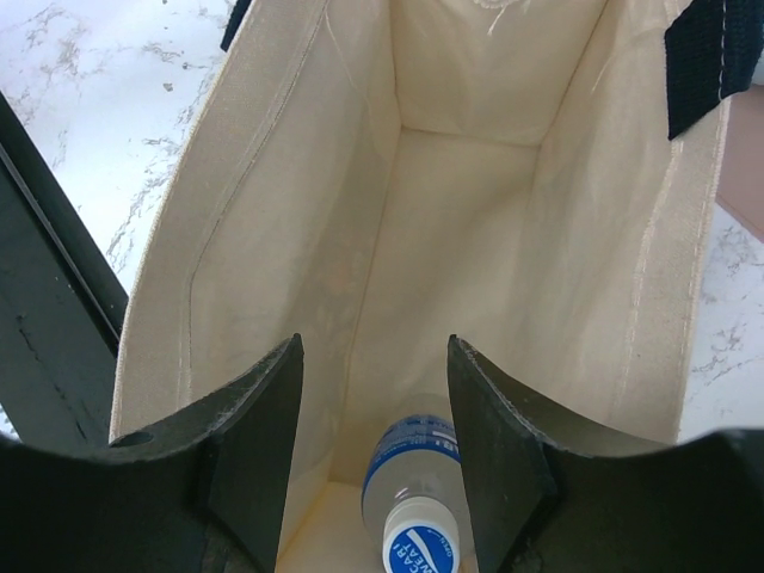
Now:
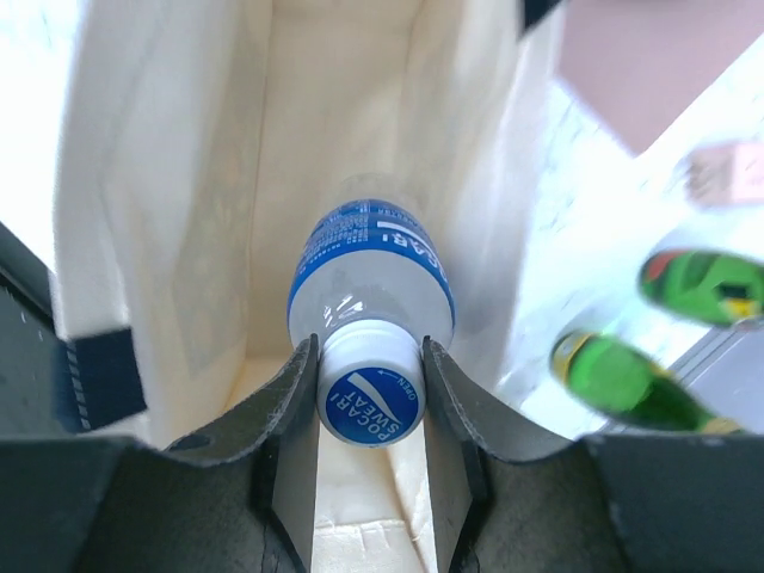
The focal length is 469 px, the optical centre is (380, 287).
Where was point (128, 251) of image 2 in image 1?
[204, 352]
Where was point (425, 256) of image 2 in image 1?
hidden
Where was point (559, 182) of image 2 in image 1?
[719, 314]
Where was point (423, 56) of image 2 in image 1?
[550, 172]
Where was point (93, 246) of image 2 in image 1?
[166, 344]
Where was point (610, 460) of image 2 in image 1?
on the gripper
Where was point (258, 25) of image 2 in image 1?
[383, 143]
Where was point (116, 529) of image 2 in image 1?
on the gripper
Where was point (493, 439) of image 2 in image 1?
on the gripper
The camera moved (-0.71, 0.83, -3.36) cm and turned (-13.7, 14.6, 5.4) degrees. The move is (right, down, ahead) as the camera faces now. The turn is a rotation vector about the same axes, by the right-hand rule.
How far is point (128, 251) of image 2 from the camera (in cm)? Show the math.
Match in image 1: (204, 352)
Lens distortion: small
Without the rotation = (204, 352) rotated by (13.7, -14.6, -5.4) degrees = (55, 265)
Parallax in x = 55 − 128 = -73 px
Pixels from centre = 55 − 380 = -325 px
Depth = (focal length × move right − pixels from centre × move ahead) / parallax = (469 × (-0.71) − (-325) × (-3.36)) / (-73) = (-332.99 − 1092) / (-73) = -1424.99 / (-73) = 19.5 cm
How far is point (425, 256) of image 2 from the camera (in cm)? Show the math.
Match in image 1: hidden, so can't triangulate
Depth by eye ≈ 16.5 cm
